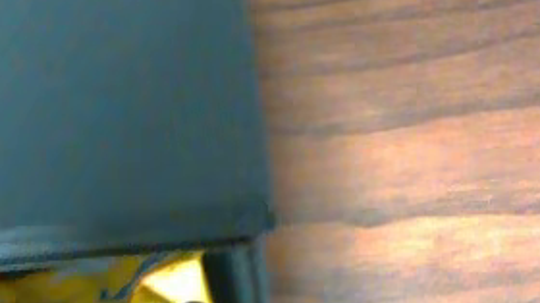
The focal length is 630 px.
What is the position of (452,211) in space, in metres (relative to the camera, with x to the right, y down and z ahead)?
(0.049, 0.016, 0.183)

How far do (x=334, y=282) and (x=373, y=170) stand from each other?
0.109 ft

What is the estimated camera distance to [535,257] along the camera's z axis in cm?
18.6

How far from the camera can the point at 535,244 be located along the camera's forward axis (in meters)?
0.186

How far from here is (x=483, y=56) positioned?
179 millimetres

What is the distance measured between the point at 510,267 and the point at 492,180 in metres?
0.025

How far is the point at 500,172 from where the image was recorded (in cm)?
18.3

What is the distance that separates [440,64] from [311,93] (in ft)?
0.116

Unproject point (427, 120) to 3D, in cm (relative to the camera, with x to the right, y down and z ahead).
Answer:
(4.2, -0.9, 18.0)

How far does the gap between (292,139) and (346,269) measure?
0.039 metres

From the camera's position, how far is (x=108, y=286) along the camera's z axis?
14.8cm

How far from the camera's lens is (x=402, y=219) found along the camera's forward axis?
182 millimetres

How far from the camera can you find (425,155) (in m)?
0.181

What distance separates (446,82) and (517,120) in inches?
0.86

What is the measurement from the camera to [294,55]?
175 millimetres

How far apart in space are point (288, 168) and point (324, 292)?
3.6 cm

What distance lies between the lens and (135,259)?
15.6 centimetres

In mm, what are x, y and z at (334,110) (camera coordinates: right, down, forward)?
(17, -11, 177)
